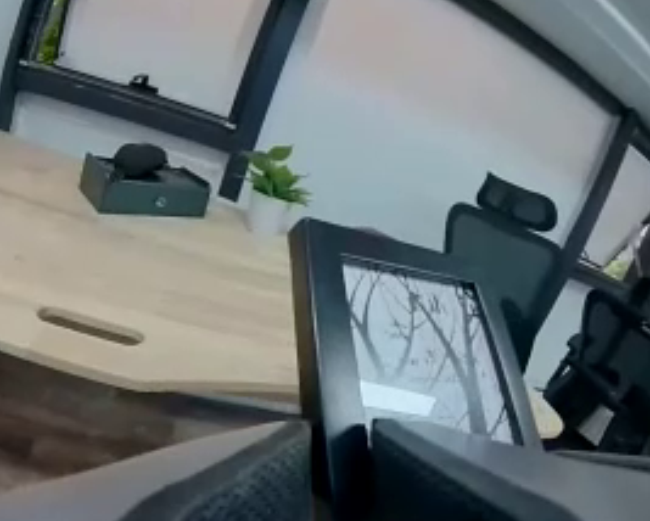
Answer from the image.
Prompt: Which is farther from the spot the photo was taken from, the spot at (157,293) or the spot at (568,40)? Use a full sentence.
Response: In terms of distance to the camera, between the spot at (157,293) and the spot at (568,40) the larger belongs to the spot at (568,40).

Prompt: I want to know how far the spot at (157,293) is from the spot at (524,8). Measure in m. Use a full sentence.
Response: A string stretched from the spot at (157,293) to the spot at (524,8) would measure 1.59 metres.

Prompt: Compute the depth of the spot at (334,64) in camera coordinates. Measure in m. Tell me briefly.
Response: The depth of the spot at (334,64) is 1.26 metres.

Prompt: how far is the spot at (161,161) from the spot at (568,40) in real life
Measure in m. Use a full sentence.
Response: The distance from the spot at (568,40) to the spot at (161,161) is 1.60 metres.

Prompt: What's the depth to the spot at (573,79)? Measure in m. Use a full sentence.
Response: The spot at (573,79) lies at roughly 1.40 metres from the camera.

